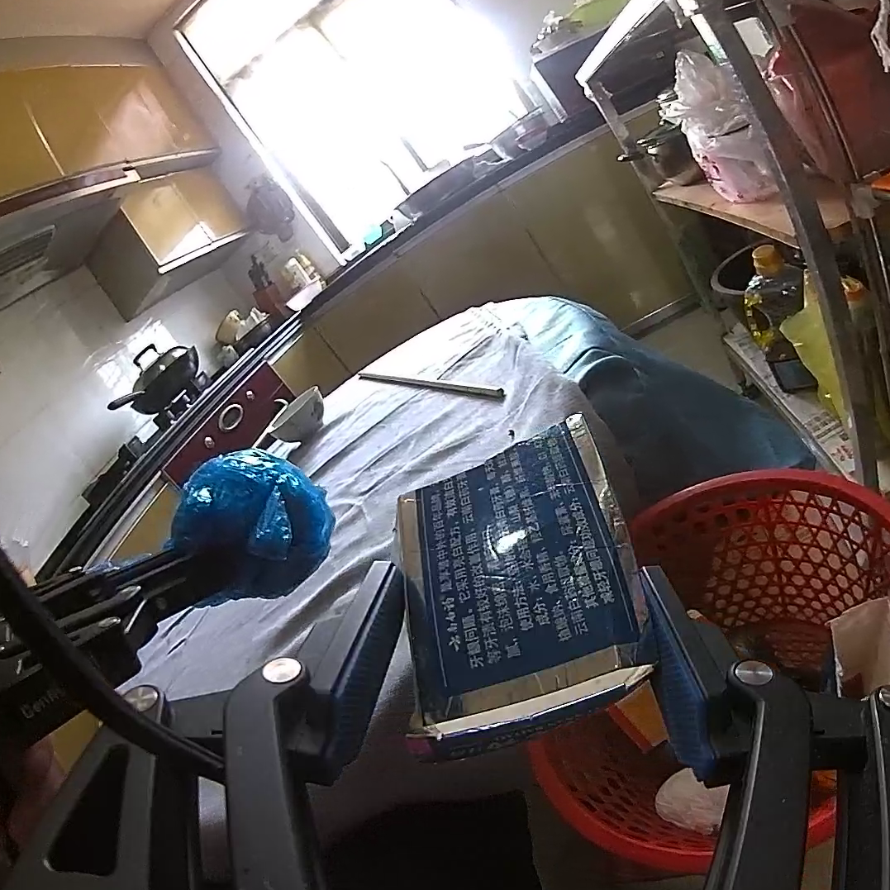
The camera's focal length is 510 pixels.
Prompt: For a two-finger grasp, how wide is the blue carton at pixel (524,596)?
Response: 51 mm

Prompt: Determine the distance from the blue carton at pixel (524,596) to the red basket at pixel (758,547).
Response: 278 mm

